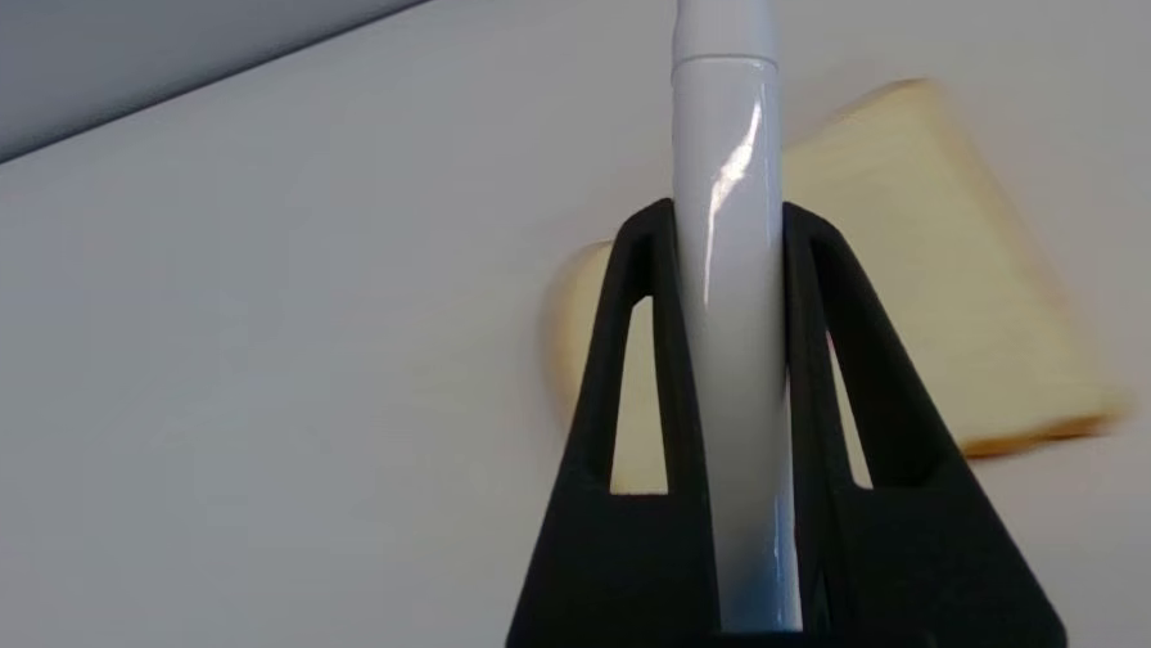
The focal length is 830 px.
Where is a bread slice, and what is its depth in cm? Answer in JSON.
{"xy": [890, 176], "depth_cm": 23.9}
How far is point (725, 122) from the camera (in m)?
0.114
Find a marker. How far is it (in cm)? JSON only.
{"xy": [725, 63], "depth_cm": 11.6}
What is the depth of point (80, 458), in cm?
27.9
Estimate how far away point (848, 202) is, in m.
0.239
